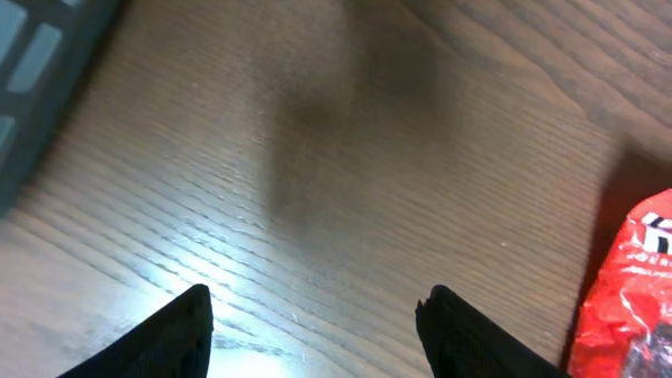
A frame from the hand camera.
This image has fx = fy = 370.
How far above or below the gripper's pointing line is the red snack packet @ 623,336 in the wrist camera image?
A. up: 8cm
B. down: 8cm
B
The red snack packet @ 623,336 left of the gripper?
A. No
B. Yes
A
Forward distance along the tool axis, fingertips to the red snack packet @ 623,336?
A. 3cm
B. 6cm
B
